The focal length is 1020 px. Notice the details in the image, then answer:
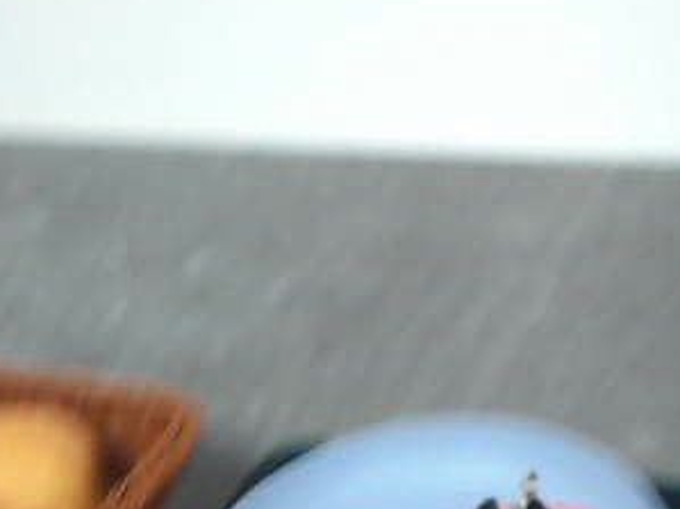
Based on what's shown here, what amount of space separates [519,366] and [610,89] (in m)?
0.28

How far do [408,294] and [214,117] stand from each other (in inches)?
12.88

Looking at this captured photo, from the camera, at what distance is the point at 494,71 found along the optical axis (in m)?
0.79

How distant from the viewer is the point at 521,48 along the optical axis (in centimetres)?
76.9

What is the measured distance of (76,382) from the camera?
1.653ft

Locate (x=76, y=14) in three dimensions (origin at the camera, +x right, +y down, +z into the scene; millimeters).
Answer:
(-213, -197, 916)

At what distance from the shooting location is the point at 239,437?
551mm

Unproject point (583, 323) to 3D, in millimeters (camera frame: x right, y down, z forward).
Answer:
(142, 40, 589)

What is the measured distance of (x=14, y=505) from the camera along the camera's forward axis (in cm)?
43.5

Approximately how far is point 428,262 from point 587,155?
18.5cm

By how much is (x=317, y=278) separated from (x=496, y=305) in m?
0.13

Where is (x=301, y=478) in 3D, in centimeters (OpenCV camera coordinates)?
(-1.8, 10.1, 46.7)

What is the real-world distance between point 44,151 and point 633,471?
0.67 m

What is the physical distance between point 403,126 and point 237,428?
1.177ft

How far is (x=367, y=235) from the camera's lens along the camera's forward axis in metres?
0.73

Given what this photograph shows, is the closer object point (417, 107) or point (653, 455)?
point (653, 455)

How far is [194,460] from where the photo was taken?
54.2 centimetres

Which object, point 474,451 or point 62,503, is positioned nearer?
point 62,503

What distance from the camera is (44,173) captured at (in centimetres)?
93.0

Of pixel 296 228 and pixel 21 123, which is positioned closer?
pixel 296 228

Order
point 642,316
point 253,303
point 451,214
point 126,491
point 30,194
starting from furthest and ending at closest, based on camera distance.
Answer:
point 30,194, point 451,214, point 253,303, point 642,316, point 126,491

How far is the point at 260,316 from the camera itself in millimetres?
659

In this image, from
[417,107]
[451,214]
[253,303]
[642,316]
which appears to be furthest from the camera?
[417,107]
